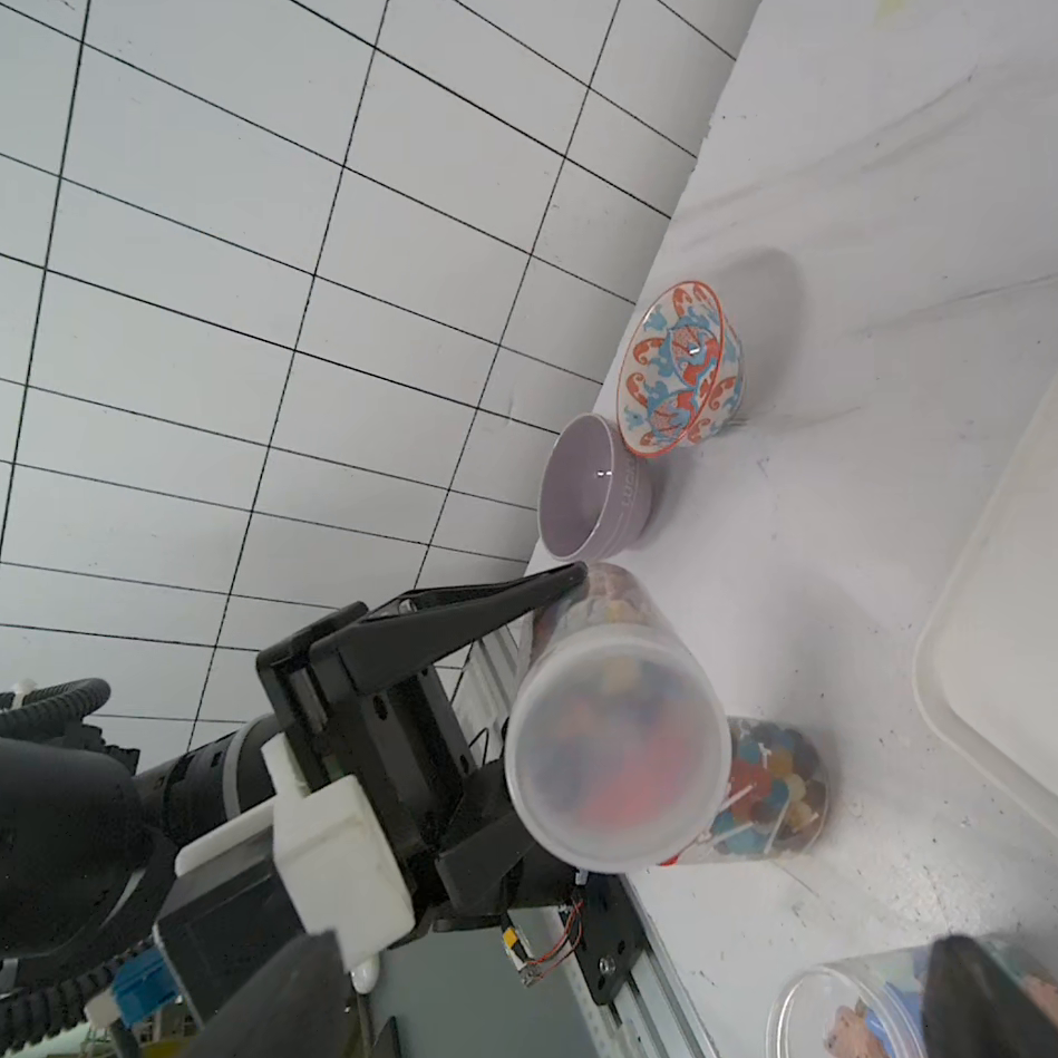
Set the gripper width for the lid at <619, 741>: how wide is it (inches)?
2.1

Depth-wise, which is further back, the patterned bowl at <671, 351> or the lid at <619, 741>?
patterned bowl

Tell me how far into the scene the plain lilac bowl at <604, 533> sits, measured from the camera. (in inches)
22.4

